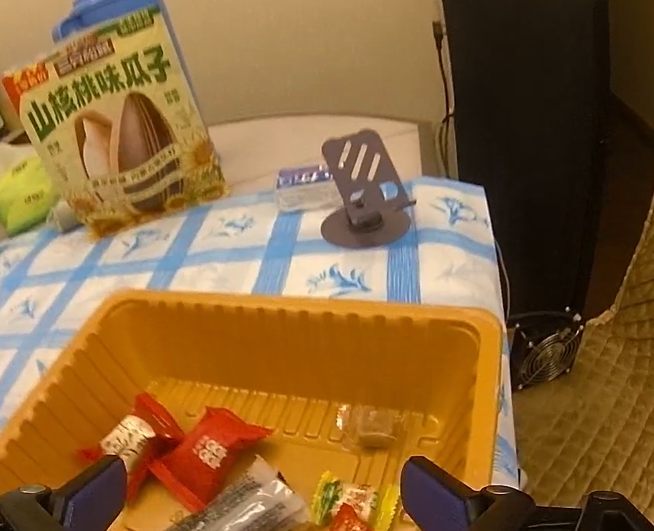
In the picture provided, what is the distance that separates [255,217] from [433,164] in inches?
9.20

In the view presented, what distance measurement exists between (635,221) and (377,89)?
1318mm

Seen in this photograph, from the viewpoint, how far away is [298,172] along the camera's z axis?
0.553m

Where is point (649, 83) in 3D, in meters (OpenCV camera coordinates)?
(1.796, -1.069, 2.196)

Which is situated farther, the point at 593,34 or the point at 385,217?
the point at 593,34

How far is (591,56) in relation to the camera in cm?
72.0

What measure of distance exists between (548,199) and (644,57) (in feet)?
7.105

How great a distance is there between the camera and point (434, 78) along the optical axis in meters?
1.113

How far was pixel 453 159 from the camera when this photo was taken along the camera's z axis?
0.945 m

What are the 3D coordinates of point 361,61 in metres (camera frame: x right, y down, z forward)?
(0.093, -0.489, 1.116)

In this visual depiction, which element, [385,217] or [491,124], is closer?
[385,217]

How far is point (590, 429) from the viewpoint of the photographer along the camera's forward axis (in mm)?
610

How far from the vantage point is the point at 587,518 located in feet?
0.235

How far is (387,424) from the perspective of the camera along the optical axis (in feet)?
0.927

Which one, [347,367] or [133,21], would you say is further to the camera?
[133,21]

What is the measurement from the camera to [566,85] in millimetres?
758

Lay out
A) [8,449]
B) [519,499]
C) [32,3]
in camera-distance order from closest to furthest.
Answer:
1. [519,499]
2. [8,449]
3. [32,3]

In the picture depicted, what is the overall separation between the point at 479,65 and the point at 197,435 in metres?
0.754

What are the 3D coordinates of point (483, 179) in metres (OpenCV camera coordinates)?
(0.295, -0.166, 0.896)

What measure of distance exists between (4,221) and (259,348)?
58.8cm

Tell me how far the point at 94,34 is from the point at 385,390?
0.464 metres

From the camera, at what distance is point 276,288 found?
43.3 cm

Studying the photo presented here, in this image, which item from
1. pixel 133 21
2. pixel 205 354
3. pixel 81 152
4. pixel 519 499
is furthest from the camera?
pixel 81 152
